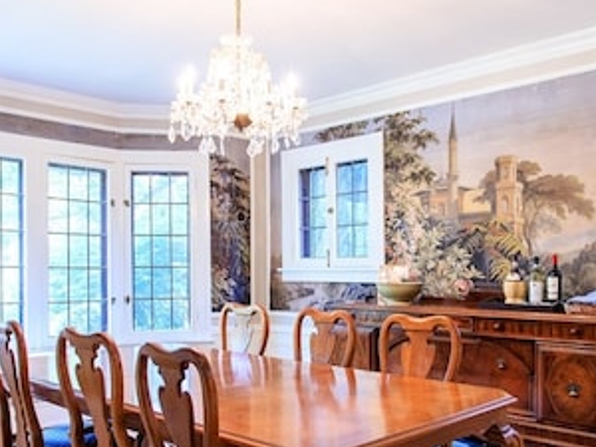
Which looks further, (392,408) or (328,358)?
(328,358)

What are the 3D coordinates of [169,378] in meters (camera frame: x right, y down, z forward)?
(-0.37, 0.45, 1.81)

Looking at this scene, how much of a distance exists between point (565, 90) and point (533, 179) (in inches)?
22.8

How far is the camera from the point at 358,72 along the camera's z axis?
4718 millimetres

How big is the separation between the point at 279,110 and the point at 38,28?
1.89 meters

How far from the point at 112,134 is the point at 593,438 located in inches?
175

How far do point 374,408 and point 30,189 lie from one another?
3.96 metres

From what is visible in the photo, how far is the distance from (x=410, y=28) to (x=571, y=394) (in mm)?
2290

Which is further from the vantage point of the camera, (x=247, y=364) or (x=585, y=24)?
(x=585, y=24)

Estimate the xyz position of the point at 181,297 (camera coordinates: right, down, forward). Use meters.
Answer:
(-1.02, 0.66, 5.63)

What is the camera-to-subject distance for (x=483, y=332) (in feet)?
11.9

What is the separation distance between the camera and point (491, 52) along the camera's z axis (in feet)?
14.0

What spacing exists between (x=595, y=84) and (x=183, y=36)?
2.53 meters

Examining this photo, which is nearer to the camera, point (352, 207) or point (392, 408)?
point (392, 408)

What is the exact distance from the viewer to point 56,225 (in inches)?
210

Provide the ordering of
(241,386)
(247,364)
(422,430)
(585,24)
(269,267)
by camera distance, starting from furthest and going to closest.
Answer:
(269,267), (585,24), (247,364), (241,386), (422,430)

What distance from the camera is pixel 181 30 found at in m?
3.94

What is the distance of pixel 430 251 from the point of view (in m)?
4.65

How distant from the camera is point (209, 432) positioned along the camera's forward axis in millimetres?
1712

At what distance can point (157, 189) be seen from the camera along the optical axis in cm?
572

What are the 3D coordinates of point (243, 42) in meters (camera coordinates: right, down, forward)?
(-0.23, -0.78, 2.86)

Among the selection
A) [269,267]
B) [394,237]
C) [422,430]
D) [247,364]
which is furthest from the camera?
[269,267]

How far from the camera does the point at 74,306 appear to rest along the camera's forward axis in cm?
535
